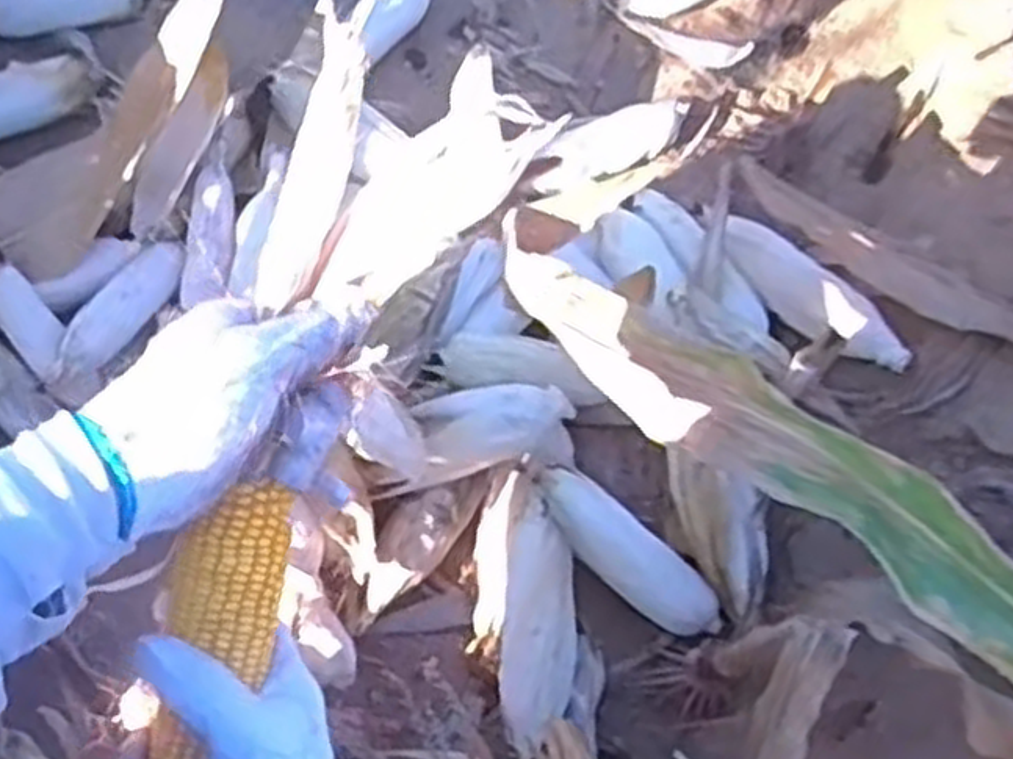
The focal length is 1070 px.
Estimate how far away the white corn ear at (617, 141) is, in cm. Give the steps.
Opposite edges: (529, 180), (680, 127)
True size ≈ 16.9 cm
Size in pixels = √((680 - 529)² + (180 - 127)²) = 160 px
Depth = focal length × true size / size in pixels = 1070 × 16.9 / 160 = 113.0 cm
